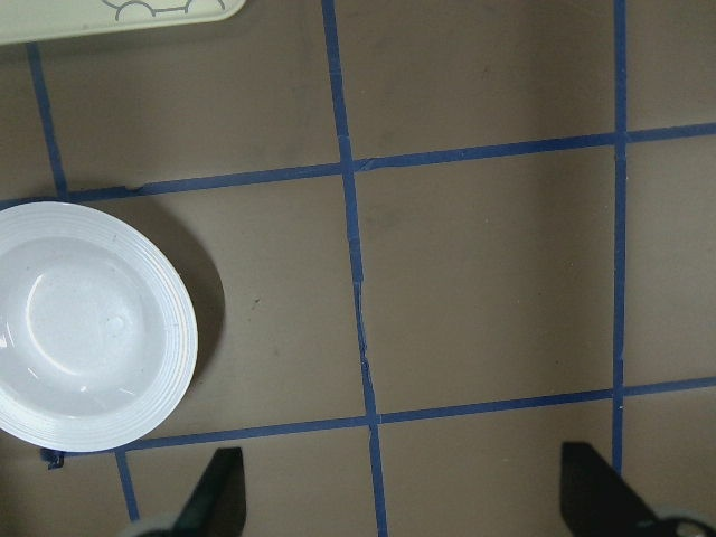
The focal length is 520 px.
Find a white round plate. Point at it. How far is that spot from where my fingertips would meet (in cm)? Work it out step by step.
Where the fingertips would meet: at (399, 459), depth ≈ 16.0 cm
White round plate: at (79, 324), depth ≈ 45.9 cm
Ahead = object depth - fingertip depth = 45.9 - 16.0 = 29.9 cm
Right of the fingertips ≈ -26.4 cm
Down from the fingertips ≈ -0.7 cm
Straight-line distance = sqrt(ahead^2 + right^2 + down^2) = sqrt(29.9^2 + (-26.4)^2 + (-0.7)^2) = 39.9 cm
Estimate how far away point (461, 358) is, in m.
0.49
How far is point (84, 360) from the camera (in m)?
0.47
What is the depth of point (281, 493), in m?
0.51
